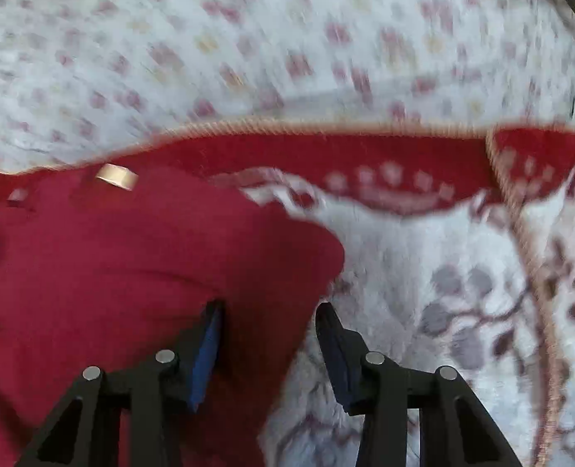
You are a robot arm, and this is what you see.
**Question:** Work out how far the point at (85, 199) is from the point at (191, 189). Measure in centimetres.
**Answer:** About 12.5 centimeters.

**Question:** Work out how far the point at (122, 51) is from the point at (431, 271). Measure in centimetres.
**Answer:** About 40.2 centimeters.

**Question:** Work out how far the point at (310, 438) is from the point at (464, 255). Measure in centimetres.
**Answer:** About 16.3 centimeters.

**Question:** camera to the point at (250, 413) distance pls
Measure in centimetres.
**Answer:** About 10.2 centimeters.

**Question:** I'd like to know which is nearer the camera: the point at (310, 438) or the point at (464, 255).
**Answer:** The point at (310, 438).

**Question:** At what distance from the camera does the point at (431, 271) appear? Measure in centimetres.
**Answer:** About 15.5 centimeters.

